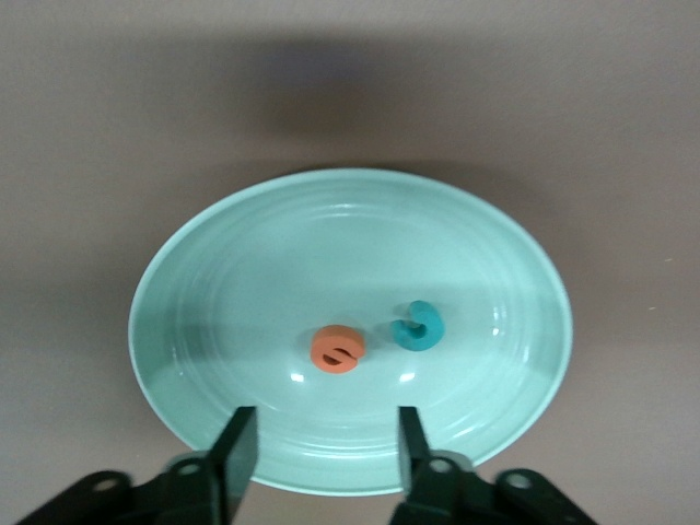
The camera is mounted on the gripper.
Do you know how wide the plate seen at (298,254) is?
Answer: ~189mm
